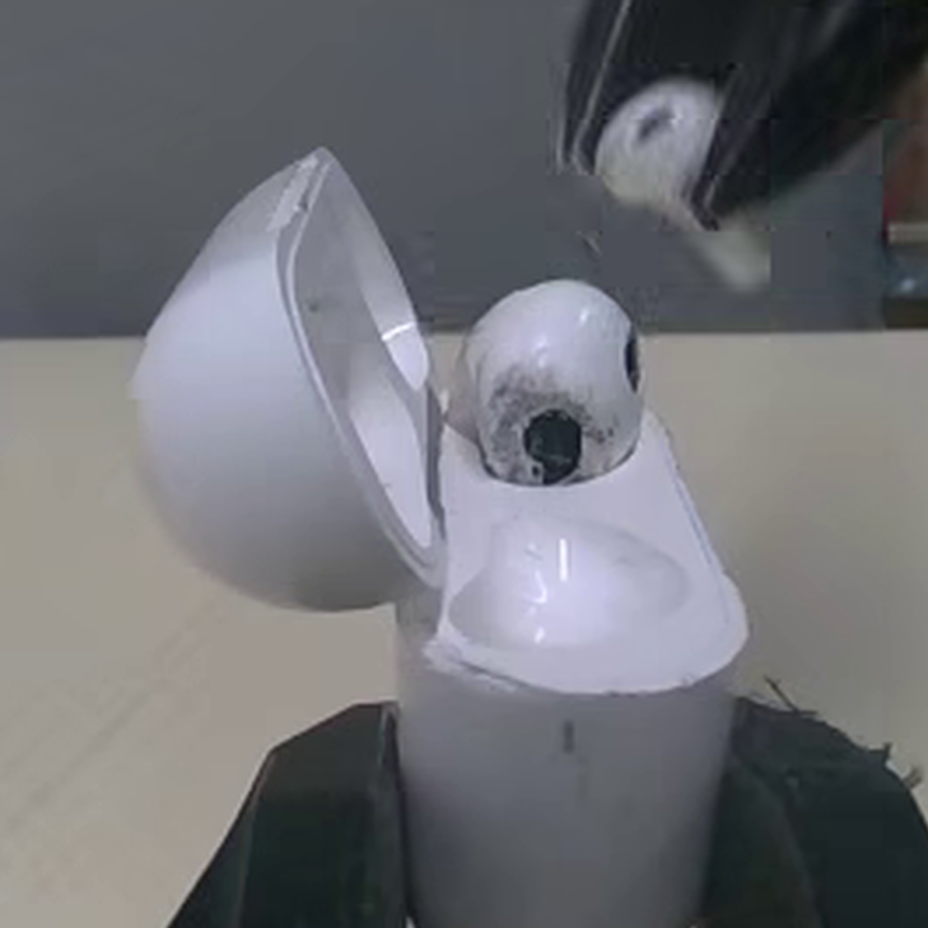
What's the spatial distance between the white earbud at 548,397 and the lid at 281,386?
2.0 centimetres.
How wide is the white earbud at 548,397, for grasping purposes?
1.1 centimetres.
